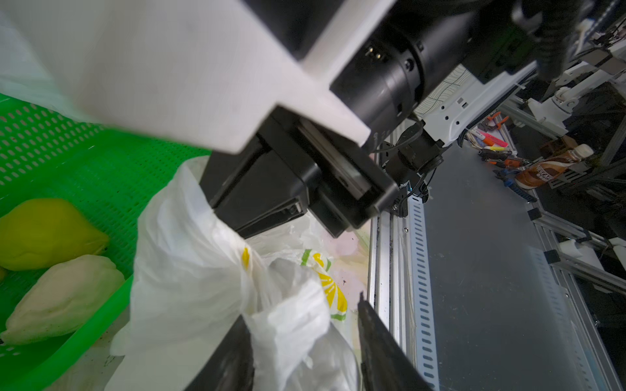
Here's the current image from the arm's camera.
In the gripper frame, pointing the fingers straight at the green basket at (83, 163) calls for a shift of 0.334 metres to the left and 0.027 metres down.
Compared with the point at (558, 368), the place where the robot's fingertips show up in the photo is higher.
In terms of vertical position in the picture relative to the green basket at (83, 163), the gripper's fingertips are further down.
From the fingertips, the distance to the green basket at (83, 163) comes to 0.416 metres.
